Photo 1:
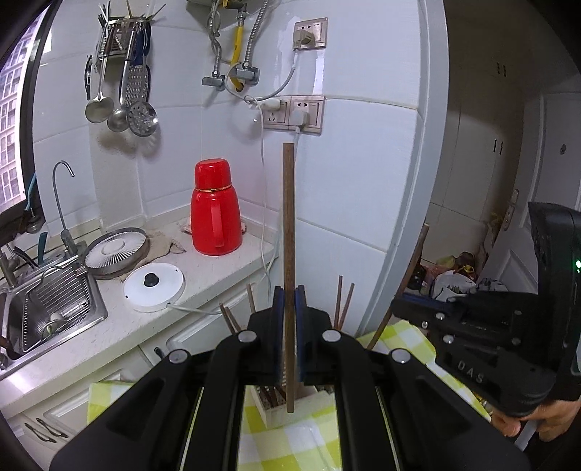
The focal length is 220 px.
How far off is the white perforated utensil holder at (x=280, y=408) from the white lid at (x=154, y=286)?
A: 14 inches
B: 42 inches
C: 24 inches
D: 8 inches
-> A
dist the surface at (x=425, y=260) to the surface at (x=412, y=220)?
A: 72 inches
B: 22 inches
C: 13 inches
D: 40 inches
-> A
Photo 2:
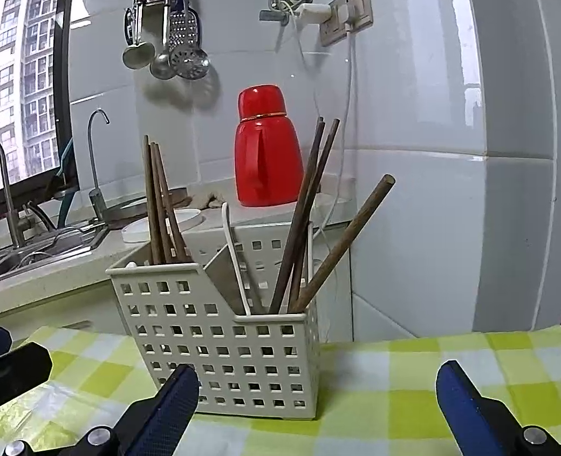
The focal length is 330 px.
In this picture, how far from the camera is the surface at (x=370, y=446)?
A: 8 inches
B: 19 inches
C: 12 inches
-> A
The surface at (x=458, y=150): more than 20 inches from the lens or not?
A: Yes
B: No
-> B
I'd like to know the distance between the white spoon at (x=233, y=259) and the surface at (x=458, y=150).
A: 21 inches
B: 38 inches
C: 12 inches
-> C
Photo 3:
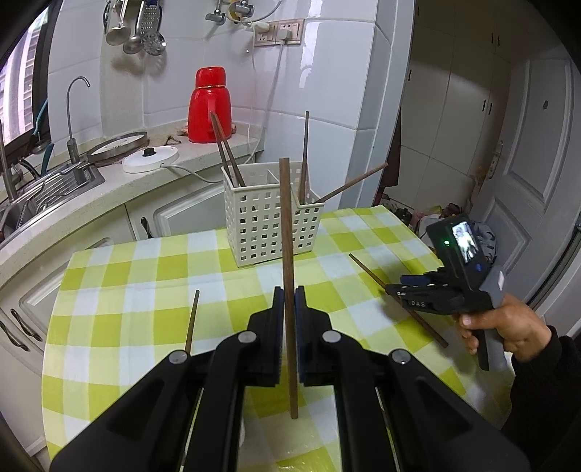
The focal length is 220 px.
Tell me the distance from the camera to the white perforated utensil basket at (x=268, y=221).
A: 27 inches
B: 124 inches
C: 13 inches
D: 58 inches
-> C
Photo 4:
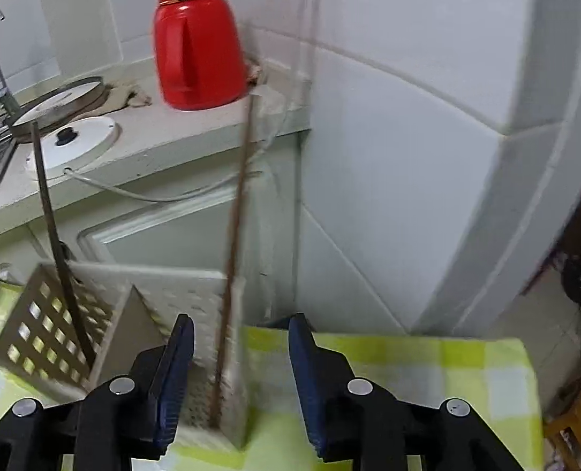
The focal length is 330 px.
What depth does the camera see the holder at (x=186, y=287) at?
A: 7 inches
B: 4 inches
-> A
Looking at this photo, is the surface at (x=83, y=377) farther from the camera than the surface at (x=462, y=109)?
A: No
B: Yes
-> A
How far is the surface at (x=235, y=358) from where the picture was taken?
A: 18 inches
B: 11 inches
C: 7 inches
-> C
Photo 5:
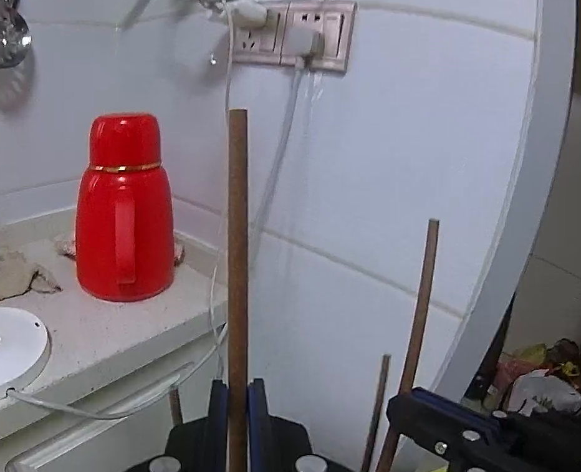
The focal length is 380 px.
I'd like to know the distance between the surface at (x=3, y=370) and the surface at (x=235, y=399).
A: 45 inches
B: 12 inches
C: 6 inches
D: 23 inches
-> B
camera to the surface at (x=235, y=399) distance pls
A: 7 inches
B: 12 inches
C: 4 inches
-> C
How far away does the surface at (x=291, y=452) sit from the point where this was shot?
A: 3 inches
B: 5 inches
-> A
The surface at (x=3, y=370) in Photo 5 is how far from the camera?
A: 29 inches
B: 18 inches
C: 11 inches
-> C
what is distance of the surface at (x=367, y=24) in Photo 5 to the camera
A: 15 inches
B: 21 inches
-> A
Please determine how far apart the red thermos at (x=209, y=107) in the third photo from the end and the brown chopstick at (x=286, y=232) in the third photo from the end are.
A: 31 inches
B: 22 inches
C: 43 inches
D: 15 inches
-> B
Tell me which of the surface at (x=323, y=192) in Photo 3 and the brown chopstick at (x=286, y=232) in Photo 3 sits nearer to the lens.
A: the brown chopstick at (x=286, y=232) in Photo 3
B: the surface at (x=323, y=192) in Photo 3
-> A
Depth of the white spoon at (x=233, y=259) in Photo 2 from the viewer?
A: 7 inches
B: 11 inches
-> B
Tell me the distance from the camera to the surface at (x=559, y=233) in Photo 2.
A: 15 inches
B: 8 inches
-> A
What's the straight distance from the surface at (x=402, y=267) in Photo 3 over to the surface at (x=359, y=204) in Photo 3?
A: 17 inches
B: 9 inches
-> A
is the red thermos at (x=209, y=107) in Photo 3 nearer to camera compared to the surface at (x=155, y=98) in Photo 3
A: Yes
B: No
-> A
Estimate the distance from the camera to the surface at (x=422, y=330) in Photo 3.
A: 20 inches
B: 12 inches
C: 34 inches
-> B
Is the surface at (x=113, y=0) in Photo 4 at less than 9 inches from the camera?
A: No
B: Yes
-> A
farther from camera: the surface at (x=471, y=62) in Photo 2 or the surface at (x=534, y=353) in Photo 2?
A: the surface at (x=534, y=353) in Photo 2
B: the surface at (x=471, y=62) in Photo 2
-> B
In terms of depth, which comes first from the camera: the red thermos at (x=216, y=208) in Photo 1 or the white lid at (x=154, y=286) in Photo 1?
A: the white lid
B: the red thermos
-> A
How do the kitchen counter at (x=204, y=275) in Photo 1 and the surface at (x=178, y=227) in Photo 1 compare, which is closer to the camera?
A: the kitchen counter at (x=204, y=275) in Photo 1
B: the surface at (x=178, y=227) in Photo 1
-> A
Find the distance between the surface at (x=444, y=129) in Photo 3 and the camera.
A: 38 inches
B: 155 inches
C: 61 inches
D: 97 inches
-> C
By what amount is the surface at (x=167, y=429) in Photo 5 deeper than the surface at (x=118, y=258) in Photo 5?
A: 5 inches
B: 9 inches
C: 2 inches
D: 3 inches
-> A
